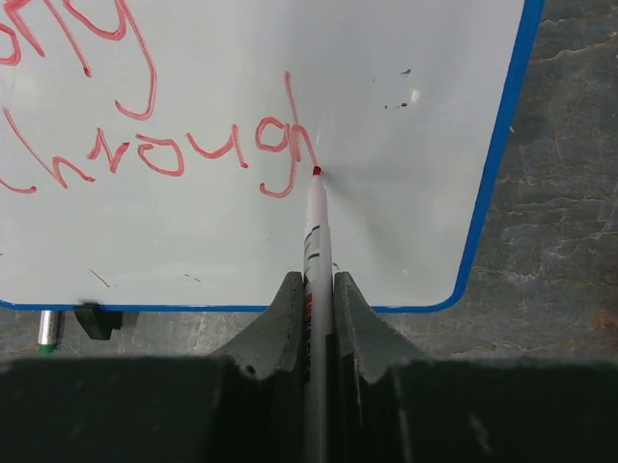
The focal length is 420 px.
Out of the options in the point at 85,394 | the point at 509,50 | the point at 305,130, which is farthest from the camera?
the point at 305,130

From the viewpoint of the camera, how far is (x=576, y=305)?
255 mm

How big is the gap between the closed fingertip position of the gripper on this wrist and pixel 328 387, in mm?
56

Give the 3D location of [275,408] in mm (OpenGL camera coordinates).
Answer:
(-5, -26, -61)

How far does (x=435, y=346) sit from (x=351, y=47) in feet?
0.652

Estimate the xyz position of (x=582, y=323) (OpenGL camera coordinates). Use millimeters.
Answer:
(173, -58, -255)

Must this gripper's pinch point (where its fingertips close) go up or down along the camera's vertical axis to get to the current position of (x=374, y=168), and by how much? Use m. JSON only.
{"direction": "up", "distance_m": 0.044}

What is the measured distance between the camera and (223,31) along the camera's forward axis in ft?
0.467

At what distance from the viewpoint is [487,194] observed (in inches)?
6.98

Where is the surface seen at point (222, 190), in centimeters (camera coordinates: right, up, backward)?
(-3.9, 1.9, -19.2)

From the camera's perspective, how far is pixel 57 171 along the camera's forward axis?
19.4 cm

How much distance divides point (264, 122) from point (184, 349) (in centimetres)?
19.1

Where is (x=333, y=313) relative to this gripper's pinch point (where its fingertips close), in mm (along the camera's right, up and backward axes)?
(2, -5, 31)

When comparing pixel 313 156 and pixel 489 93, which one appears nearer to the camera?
pixel 489 93

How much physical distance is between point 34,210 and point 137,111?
0.299 ft

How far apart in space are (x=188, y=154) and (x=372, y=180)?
79mm

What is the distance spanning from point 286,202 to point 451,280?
0.098 meters

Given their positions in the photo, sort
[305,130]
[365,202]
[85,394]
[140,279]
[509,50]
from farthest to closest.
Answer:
[140,279] > [365,202] > [305,130] > [509,50] > [85,394]

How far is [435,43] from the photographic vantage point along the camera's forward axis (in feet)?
0.451

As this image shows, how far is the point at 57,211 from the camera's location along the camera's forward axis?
21.3 cm

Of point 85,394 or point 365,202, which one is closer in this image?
point 85,394

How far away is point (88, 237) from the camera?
0.225 metres

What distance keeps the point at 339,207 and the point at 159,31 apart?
0.099 metres

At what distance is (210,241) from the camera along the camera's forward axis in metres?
0.217

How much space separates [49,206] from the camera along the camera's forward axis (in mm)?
211

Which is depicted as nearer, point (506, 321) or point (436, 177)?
point (436, 177)

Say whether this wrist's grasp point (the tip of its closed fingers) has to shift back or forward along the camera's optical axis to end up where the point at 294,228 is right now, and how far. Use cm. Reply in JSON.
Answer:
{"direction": "forward", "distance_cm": 5.5}
